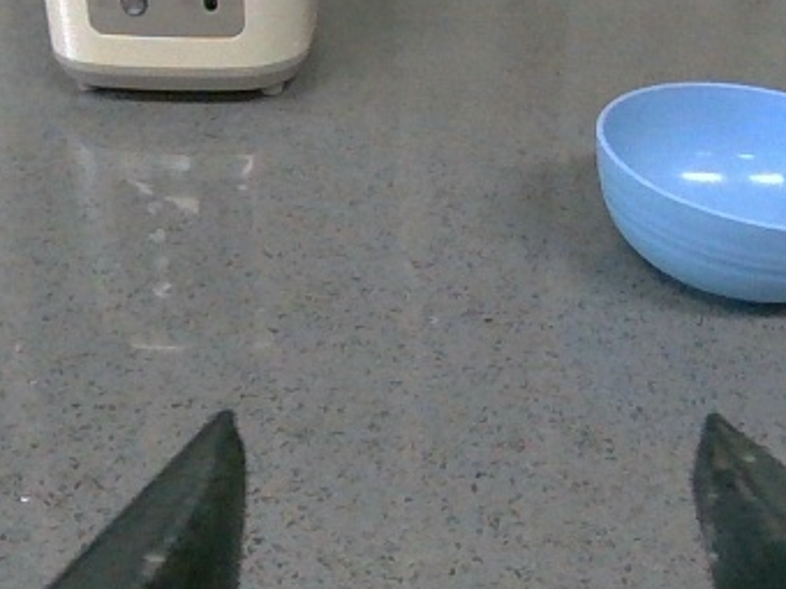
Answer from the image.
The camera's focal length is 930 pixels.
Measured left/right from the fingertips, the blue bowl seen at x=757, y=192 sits 16.8cm to the right.
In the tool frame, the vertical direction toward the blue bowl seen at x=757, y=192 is down.
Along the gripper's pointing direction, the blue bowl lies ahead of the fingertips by 30.3cm.
